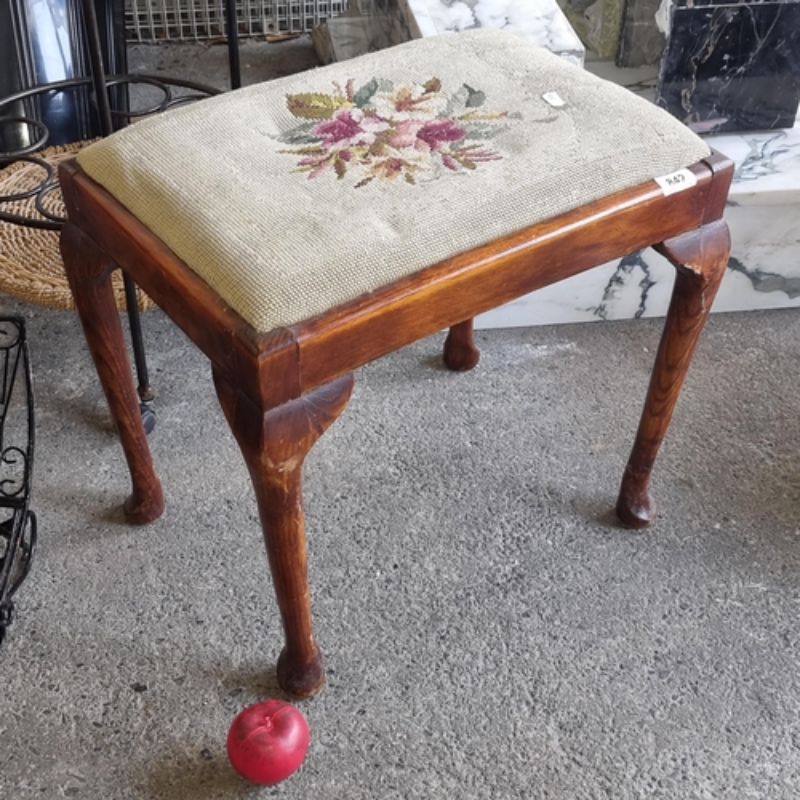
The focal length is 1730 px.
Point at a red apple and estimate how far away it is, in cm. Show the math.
Pixel: (268, 741)
Edges: (244, 776), (293, 706)
Apparent size = sqrt((293 - 244)^2 + (776 - 706)^2) = 85 px
Actual size ≈ 7.7 cm
Distance from the camera = focal length * actual size / apparent size = 1730 * 7.7 / 85 = 156.7 cm
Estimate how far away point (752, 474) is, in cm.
191.7
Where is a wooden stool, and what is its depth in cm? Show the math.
Pixel: (378, 247)
Edges: (85, 328), (728, 160)
Apparent size = sqrt((728 - 85)^2 + (328 - 160)^2) = 665 px
Actual size ≈ 56.4 cm
Distance from the camera = focal length * actual size / apparent size = 1730 * 56.4 / 665 = 146.7 cm
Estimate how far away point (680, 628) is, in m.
1.729
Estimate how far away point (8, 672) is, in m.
1.671
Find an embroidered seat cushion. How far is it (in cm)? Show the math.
Pixel: (381, 165)
Edges: (122, 204), (684, 127)
Apparent size = sqrt((684 - 122)^2 + (204 - 127)^2) = 567 px
Actual size ≈ 48.4 cm
Distance from the camera = focal length * actual size / apparent size = 1730 * 48.4 / 567 = 147.7 cm
